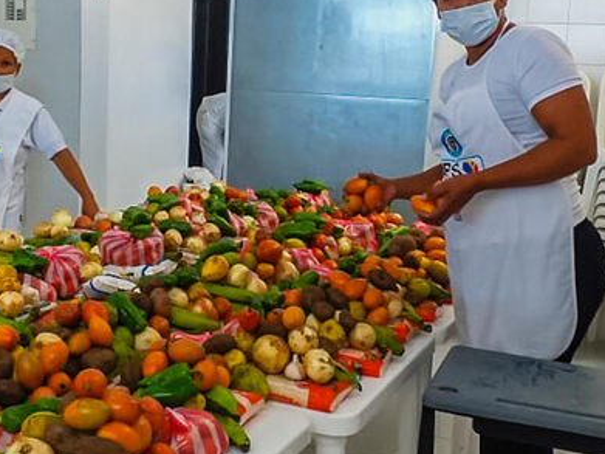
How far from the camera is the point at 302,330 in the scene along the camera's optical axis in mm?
1833

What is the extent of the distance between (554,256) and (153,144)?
4.99 metres

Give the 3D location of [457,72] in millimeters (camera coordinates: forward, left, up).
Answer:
(2386, -374, 377)

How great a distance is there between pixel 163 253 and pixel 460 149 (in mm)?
812

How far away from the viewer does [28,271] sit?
2.25 metres

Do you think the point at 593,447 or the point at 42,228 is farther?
the point at 42,228

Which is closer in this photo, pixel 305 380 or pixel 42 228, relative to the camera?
pixel 305 380

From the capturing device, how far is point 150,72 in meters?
6.84

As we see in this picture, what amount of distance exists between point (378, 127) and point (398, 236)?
1786 millimetres

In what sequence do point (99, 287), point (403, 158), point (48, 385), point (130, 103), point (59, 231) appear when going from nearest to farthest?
point (48, 385), point (99, 287), point (59, 231), point (403, 158), point (130, 103)

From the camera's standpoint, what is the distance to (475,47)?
240 cm

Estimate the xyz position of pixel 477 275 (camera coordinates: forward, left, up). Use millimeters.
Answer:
(2350, -414, -114)

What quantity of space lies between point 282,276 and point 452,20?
731 millimetres

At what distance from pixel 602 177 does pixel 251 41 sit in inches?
69.8

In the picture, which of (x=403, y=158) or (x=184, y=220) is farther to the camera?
(x=403, y=158)

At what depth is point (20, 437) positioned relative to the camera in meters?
1.29

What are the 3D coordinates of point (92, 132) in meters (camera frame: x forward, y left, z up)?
(6.08, 1.34, 0.60)

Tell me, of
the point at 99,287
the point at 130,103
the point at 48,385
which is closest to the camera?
the point at 48,385

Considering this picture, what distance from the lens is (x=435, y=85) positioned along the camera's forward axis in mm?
4424

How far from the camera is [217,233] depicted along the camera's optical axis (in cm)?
270

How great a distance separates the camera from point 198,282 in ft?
6.88

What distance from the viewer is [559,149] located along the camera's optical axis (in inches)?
84.6

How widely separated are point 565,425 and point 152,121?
5490mm
